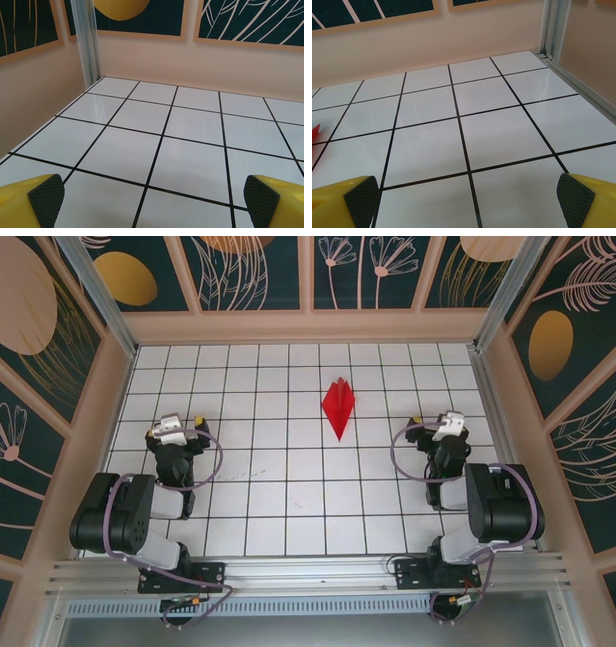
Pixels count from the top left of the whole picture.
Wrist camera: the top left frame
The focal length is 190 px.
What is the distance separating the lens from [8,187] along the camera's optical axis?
0.076 meters

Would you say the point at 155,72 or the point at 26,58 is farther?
the point at 155,72

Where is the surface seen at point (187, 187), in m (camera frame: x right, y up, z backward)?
(0.045, -0.089, -0.229)

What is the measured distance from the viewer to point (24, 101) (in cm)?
32.8

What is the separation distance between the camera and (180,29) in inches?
17.09

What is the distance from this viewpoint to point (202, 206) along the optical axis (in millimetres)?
209

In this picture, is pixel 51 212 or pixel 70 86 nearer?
pixel 51 212

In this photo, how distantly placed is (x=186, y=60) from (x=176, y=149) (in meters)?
0.265

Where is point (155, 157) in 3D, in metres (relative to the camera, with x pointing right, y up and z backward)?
(0.007, -0.061, -0.270)

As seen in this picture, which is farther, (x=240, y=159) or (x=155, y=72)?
(x=155, y=72)

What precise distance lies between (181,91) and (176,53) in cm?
9.8

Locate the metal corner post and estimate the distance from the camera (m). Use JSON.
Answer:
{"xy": [88, 42], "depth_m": 0.474}

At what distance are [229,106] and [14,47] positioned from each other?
411 millimetres

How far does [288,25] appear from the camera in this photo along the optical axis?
0.381m

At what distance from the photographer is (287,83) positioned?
437 millimetres

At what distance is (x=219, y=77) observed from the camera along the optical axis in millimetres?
468

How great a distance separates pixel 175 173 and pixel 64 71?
0.340 metres

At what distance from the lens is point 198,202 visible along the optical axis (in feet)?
0.700
